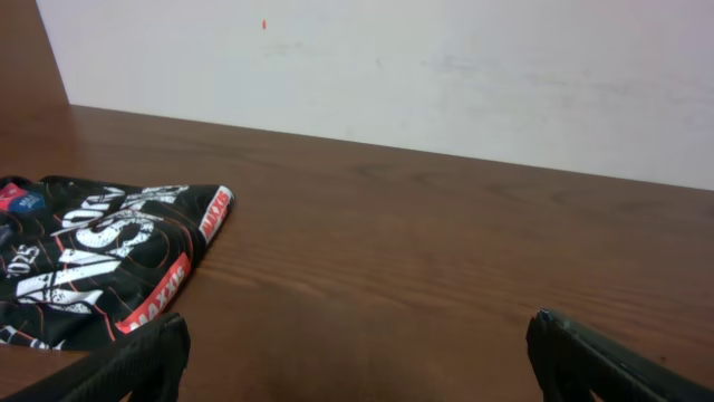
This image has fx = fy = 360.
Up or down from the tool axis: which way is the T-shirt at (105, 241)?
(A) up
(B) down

(B)

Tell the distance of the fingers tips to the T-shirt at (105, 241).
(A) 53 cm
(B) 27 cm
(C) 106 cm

(B)

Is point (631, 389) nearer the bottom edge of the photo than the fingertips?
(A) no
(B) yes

(B)

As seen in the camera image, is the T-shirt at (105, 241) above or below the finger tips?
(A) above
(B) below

(A)

